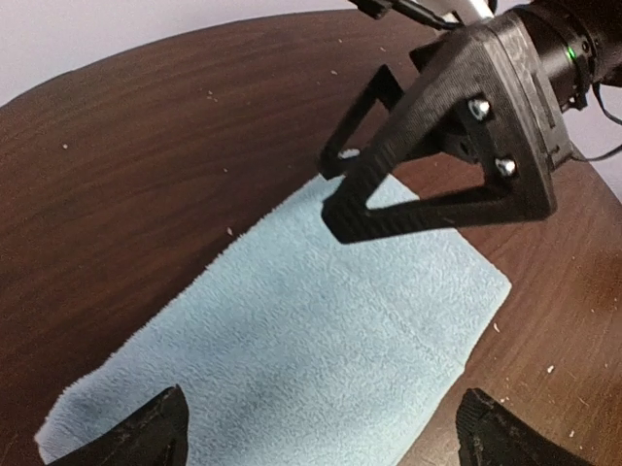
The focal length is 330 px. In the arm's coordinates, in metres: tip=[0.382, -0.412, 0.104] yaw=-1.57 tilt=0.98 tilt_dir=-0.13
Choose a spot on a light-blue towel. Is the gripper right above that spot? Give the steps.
Light-blue towel: at (314, 349)
Spot straight below the gripper: (295, 415)
Offset right in the image: about 0.009 m
Offset up in the image: about 0.038 m
Image right, in the arm's axes = (cos(yaw), sin(yaw)) = (cos(-1.57), sin(-1.57)) = (0.001, -1.000)
Image up, in the arm's axes = (-sin(yaw), cos(yaw)) = (1.000, 0.001)
Move = offset right * image right + offset up * image up = 0.009 * (0.001, -1.000) + 0.038 * (1.000, 0.001) = (0.038, -0.009) m
New position = tip + move = (0.382, -0.412) + (0.038, -0.009) = (0.420, -0.421) m
Distance to move = sqrt(0.038^2 + (-0.009)^2) = 0.039 m
Lined up (within 0.02 m)? 0.039 >= 0.02, so no
